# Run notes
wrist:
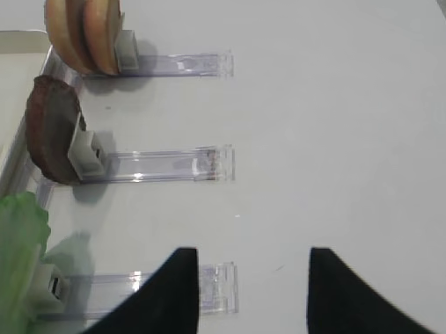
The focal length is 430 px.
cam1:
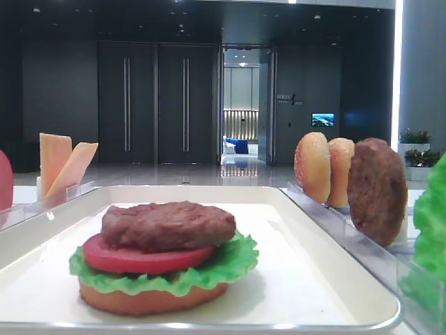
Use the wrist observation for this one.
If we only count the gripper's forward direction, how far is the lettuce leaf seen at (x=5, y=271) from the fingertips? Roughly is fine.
12 centimeters

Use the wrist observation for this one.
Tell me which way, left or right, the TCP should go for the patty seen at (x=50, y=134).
left

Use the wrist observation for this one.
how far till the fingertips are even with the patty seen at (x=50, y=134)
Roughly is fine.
22 centimeters

